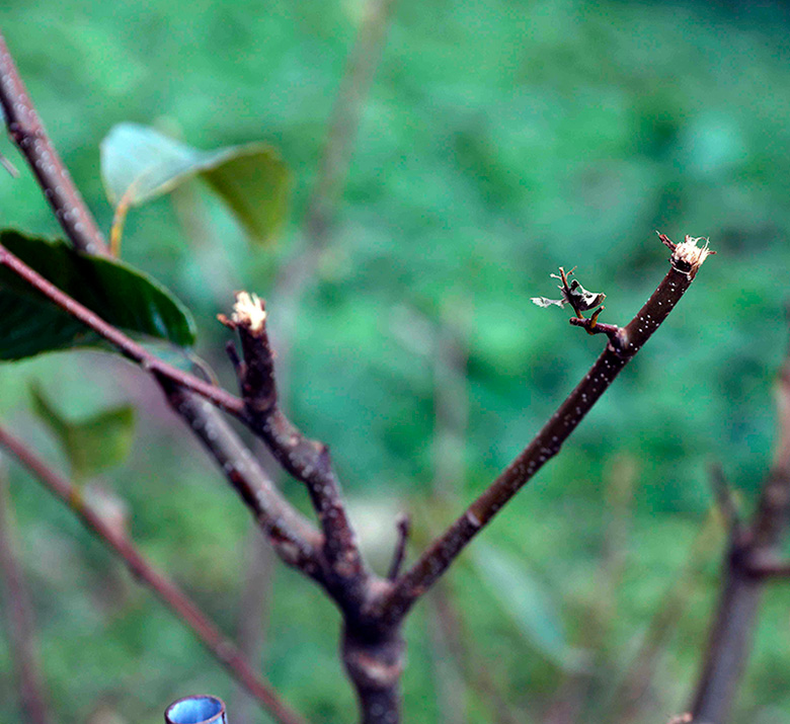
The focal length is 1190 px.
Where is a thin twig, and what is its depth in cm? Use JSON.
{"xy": [548, 433], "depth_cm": 35.2}
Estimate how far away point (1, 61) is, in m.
0.403
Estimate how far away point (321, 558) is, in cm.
40.6
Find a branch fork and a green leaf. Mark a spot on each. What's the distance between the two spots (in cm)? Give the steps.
Branch fork: at (295, 447), depth ≈ 38.7 cm
Green leaf: at (180, 162), depth ≈ 47.9 cm
Gap in the image plane ≈ 12.1 cm
Depth gap = 47.9 - 38.7 = 9.2 cm
Total distance = √(gap in the image plane² + depth gap²) = √(12.1² + 9.2²) = 15.2 cm
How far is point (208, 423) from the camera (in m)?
0.412
